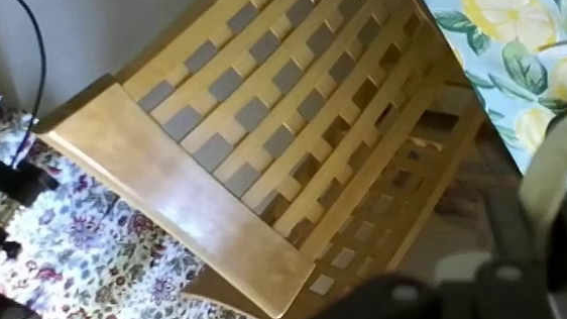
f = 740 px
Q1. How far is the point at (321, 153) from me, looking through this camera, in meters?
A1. About 1.03 m.

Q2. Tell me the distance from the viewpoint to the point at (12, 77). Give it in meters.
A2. About 1.38 m.

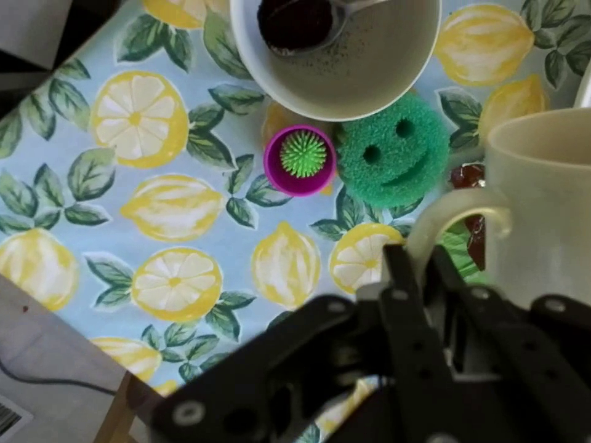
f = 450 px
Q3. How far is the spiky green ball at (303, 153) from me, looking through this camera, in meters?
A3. About 0.37 m.

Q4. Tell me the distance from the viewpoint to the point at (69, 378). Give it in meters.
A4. About 1.32 m.

